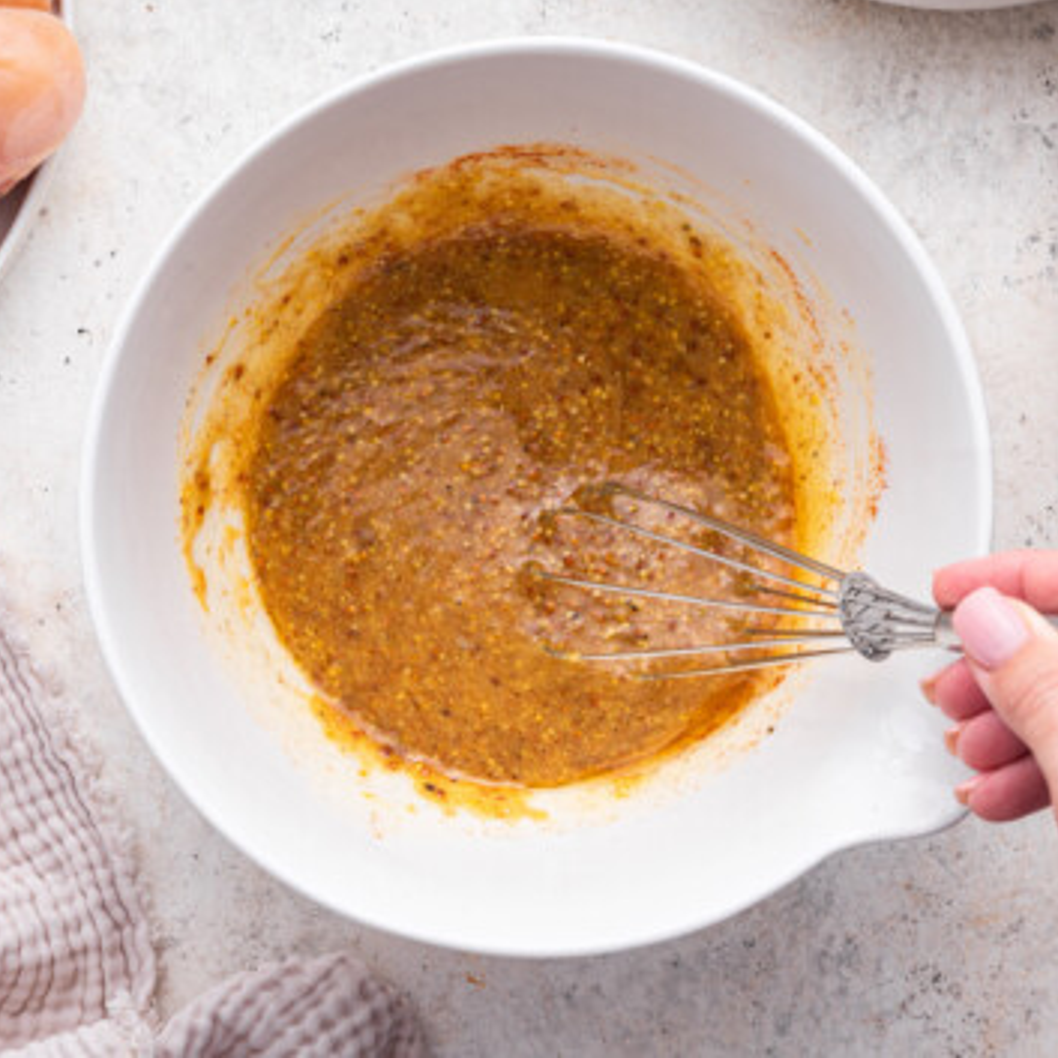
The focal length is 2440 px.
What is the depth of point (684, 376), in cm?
63.9
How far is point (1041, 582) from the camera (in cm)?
55.8
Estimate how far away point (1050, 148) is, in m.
0.641
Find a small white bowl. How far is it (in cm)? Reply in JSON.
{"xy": [648, 840], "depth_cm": 61.0}
